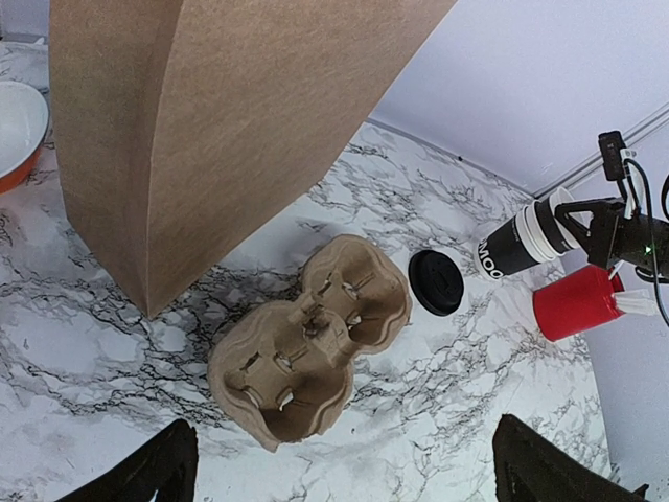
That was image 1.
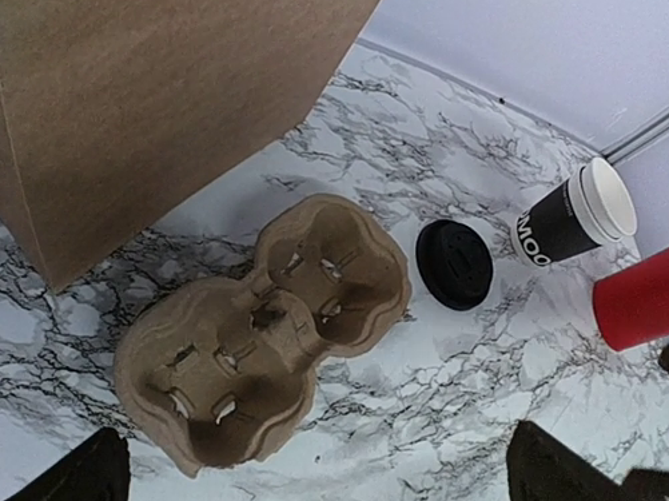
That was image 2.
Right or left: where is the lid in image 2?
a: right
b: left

a

